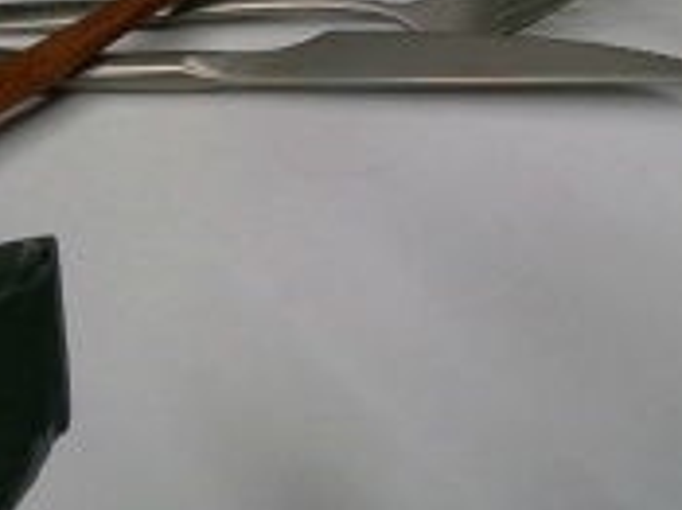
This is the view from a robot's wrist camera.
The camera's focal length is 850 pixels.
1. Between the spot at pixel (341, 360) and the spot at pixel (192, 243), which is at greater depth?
spot at pixel (192, 243)
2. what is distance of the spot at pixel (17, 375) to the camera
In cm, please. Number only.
7.2
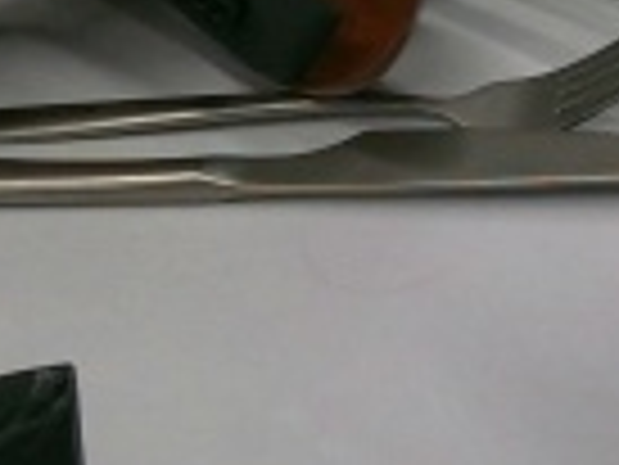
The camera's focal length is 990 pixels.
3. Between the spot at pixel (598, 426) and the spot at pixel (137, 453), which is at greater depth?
spot at pixel (137, 453)
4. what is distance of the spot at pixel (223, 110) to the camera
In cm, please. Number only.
24.7
